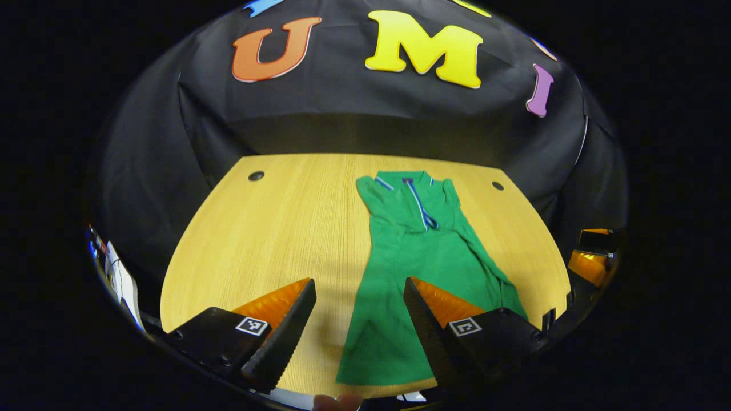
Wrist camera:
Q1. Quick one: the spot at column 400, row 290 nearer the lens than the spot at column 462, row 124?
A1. yes

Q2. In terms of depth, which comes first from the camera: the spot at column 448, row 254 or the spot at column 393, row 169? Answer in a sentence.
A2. Of the spot at column 448, row 254 and the spot at column 393, row 169, the one in front from the camera's view is the spot at column 448, row 254.

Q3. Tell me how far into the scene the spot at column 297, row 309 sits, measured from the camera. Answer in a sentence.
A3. Measured from the camera, the spot at column 297, row 309 is 93 mm away.

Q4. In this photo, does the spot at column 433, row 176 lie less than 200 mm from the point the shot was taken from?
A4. no

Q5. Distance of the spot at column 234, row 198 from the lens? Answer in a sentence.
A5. From the lens, the spot at column 234, row 198 is about 389 mm away.

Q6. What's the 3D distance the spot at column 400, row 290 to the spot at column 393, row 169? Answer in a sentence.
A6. distance from the spot at column 400, row 290 to the spot at column 393, row 169 is roughly 386 mm

